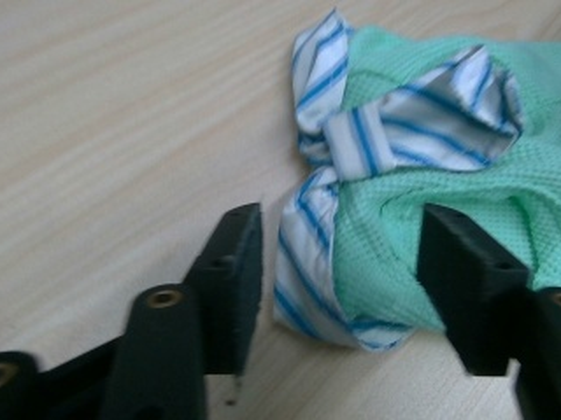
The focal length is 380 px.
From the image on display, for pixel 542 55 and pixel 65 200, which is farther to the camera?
pixel 542 55

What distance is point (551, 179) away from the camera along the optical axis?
13.5cm

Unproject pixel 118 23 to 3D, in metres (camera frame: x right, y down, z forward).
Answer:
(-0.075, -0.087, 0.183)

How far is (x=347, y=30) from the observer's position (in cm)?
17.5

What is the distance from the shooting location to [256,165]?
0.510 feet

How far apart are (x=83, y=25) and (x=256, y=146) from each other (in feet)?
0.335

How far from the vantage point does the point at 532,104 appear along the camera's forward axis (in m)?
0.163

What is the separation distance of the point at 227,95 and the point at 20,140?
82mm

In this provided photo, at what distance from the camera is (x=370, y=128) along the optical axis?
0.455 ft

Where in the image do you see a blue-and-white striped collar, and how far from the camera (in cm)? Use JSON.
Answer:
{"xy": [426, 123], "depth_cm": 14.3}

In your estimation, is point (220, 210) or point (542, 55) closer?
point (220, 210)

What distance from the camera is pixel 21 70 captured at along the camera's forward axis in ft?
0.552

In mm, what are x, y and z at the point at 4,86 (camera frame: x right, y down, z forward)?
(-113, -51, 165)

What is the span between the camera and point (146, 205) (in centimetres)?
14.6

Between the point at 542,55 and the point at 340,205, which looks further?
the point at 542,55

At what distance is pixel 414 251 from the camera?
5.14 inches

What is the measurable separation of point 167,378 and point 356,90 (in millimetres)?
134

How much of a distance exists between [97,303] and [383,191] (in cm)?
10.5
